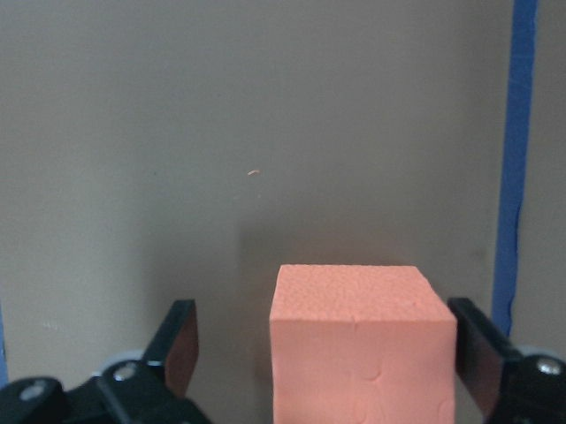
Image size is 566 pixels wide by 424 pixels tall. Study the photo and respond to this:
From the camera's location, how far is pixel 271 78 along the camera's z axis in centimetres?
17.9

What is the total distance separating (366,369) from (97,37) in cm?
17.4

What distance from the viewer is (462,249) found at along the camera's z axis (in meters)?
0.183

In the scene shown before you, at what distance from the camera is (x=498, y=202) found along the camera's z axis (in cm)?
17.9

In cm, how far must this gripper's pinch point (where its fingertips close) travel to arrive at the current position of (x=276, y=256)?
3.9

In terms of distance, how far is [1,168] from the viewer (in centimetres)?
19.2

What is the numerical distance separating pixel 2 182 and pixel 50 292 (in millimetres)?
57

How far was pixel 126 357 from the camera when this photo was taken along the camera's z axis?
0.199 meters

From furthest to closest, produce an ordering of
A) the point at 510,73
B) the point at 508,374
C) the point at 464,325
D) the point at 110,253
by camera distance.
the point at 110,253 → the point at 510,73 → the point at 464,325 → the point at 508,374

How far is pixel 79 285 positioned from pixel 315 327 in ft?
0.423

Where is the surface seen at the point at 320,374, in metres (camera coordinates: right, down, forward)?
(0.009, 0.051, 0.130)

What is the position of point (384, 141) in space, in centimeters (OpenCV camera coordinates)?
(4.1, -3.0, 17.9)

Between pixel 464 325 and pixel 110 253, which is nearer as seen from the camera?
pixel 464 325

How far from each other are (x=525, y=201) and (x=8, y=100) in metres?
0.235

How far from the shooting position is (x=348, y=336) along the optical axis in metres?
0.128

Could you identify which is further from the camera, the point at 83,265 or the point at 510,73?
the point at 83,265

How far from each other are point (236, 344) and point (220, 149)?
9.2 cm

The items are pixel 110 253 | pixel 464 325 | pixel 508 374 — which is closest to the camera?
pixel 508 374

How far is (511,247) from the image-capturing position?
181mm

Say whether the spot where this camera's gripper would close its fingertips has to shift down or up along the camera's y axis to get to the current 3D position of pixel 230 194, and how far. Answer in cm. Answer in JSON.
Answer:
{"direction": "up", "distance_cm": 4.6}

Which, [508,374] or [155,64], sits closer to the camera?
[508,374]

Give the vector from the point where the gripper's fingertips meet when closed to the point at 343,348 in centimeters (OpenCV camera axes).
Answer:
(0.5, 0.4, -3.1)

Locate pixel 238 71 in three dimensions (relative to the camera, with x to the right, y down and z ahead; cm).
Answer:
(-2.3, -6.0, 17.9)

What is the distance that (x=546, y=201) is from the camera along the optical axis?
177mm

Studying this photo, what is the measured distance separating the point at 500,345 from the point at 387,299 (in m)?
0.039

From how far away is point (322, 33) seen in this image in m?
0.175

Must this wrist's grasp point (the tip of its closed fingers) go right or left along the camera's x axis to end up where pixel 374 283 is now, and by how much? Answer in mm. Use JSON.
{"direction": "right", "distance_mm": 21}
